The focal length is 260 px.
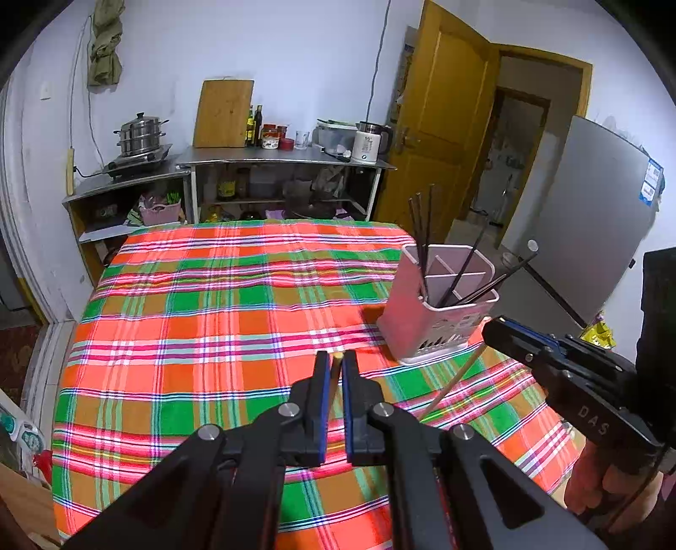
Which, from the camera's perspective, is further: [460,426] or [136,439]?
[136,439]

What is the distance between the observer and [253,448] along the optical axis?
0.060m

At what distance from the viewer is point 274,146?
1.309 meters

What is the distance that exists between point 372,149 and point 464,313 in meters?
1.219

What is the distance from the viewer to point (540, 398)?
1.023 feet

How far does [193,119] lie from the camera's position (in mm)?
1114

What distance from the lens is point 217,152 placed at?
44.98 inches

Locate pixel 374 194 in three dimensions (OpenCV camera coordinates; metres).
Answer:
(0.237, -0.566, 1.445)

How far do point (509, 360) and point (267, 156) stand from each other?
126.4 cm

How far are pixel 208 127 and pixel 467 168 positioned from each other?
1.862 m

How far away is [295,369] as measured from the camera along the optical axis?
31.7 centimetres

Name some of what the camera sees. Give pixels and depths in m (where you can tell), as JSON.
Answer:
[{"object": "cutting board", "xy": [223, 112], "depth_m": 1.135}, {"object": "grey fridge", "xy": [591, 212]}, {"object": "steamer pot", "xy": [139, 136], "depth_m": 0.819}, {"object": "pale wooden chopstick", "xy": [335, 377]}, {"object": "pink utensil holder", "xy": [435, 311], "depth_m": 0.285}, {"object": "kettle", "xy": [372, 142], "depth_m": 1.213}]

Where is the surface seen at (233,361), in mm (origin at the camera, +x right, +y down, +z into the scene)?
(-126, 90, 304)

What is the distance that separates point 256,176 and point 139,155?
0.729m

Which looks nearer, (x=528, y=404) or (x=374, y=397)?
(x=374, y=397)

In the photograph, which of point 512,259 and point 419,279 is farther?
point 512,259

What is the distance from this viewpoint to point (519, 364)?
0.365m

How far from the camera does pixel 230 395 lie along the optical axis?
270mm
